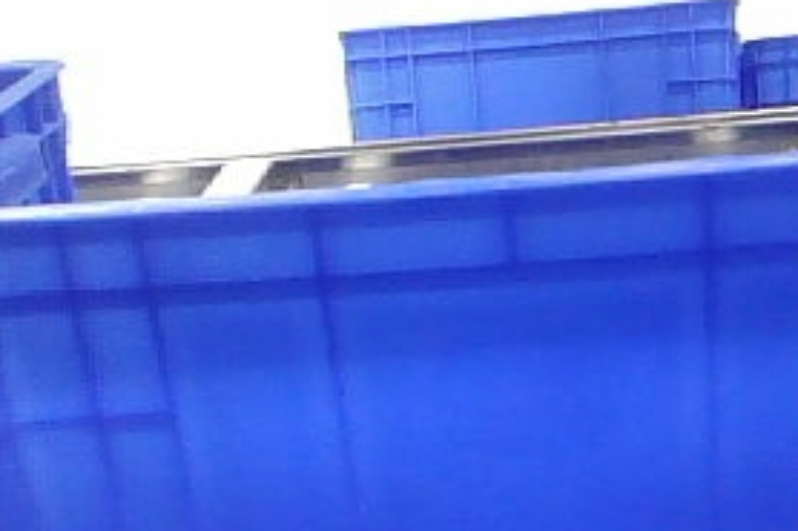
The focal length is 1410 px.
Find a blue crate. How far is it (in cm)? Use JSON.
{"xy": [615, 61], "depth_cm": 154.0}
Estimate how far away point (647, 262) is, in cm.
50.5
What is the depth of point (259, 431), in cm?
53.9
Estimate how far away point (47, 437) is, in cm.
54.3
